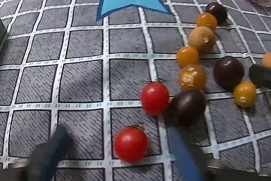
Set the gripper width for the dark plum-like fruit located at <189, 106>: how wide is it? In m, please. Use a full sentence. The real width of the dark plum-like fruit located at <189, 106> is roughly 0.029m.
What distance separates the dark plum-like fruit located at <189, 106> from the red cherry tomato located at <131, 144>? In m, please. Use a full sentence. distance from the dark plum-like fruit located at <189, 106> to the red cherry tomato located at <131, 144> is roughly 0.044m
